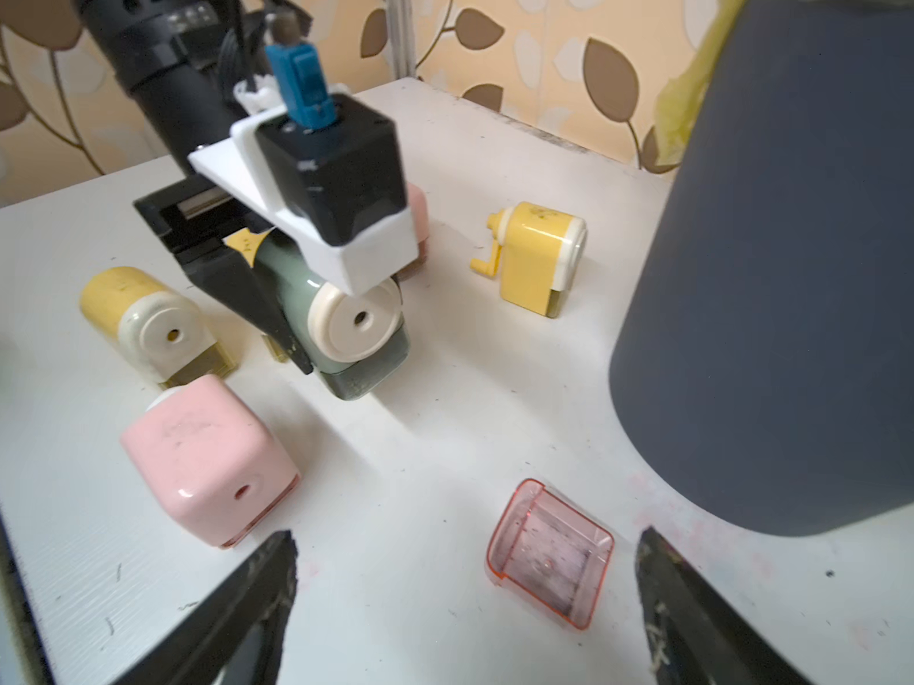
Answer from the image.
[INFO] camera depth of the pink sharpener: 195 millimeters.
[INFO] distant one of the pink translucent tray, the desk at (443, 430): The desk.
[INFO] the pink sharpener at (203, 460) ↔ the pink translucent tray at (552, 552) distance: 205 millimeters.
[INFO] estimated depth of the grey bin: 144 millimeters.
